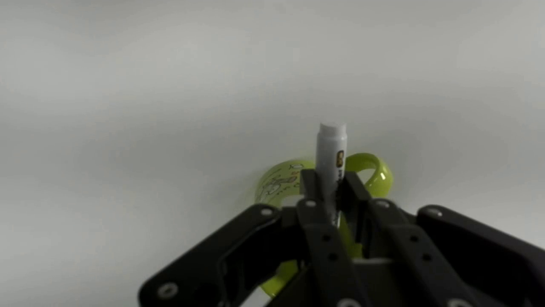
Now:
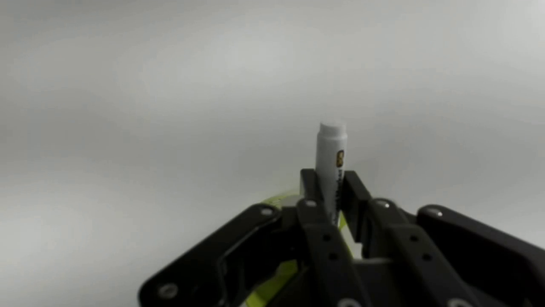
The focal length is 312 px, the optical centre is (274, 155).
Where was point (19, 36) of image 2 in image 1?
out of view
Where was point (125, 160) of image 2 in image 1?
[136, 99]
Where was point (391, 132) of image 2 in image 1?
[438, 105]
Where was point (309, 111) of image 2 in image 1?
[349, 67]
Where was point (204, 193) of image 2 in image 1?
[219, 145]
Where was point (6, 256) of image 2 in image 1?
[10, 183]
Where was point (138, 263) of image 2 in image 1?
[145, 208]
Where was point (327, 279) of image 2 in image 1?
on the gripper
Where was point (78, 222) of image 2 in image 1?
[84, 159]
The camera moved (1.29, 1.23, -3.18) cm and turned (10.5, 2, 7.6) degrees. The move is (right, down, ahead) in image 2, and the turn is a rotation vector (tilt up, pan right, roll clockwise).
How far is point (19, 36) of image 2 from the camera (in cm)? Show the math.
Same point in image 1: out of view, so can't triangulate
Depth by eye ≈ 28.3 cm
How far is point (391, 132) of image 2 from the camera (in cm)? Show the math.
Same point in image 1: (438, 105)
Lens distortion: small
With the camera's turn undone = (438, 105) rotated by (-10.5, -2, -7.6) degrees = (418, 143)
Disparity in x = 418 − 391 = 27 px
Pixels from centre = 418 − 274 = 144 px
Depth = (focal length × move right − pixels from centre × move ahead) / disparity = (312 × 1.29 − 144 × (-3.18)) / 27 = (402.48 − (-457.92)) / 27 = 860.4 / 27 = 31.9 cm
